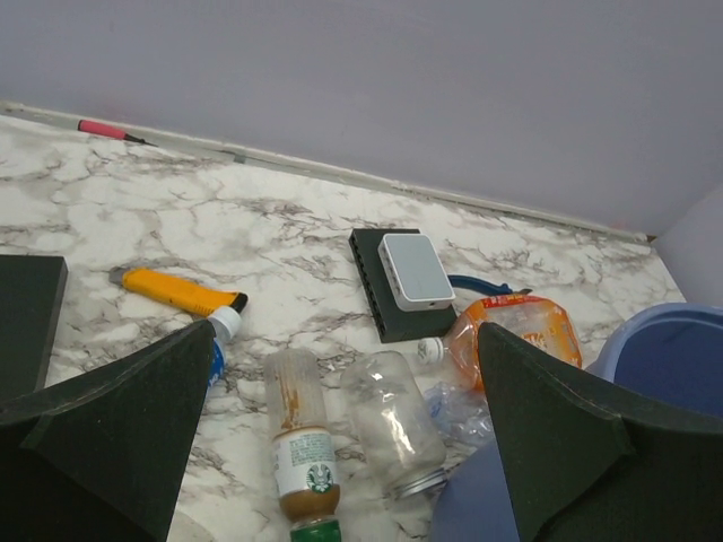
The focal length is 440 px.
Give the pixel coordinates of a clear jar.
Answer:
(395, 421)

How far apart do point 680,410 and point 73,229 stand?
0.560 metres

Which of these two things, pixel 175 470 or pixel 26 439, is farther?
pixel 175 470

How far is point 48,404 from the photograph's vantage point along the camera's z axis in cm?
8.0

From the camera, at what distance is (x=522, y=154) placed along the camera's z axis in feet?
2.317

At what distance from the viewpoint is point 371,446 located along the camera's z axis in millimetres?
403

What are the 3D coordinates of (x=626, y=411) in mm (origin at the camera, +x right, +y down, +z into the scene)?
(44, 23, 74)

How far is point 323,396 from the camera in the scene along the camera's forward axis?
459mm

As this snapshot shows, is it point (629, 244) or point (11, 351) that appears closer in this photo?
point (11, 351)

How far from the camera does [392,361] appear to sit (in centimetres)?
43.0

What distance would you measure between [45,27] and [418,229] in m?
0.515

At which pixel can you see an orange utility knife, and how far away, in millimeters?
(181, 291), 459 millimeters

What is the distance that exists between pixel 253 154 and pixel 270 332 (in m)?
0.307

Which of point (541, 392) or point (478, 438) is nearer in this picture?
point (541, 392)

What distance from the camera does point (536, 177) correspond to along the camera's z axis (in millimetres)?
747

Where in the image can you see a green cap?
[316,531]

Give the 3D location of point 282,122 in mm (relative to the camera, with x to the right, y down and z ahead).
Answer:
(-118, -221, 635)

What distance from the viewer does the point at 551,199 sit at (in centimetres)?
79.1

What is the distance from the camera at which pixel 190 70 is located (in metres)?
0.566

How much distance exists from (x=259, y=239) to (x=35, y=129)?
0.316 metres
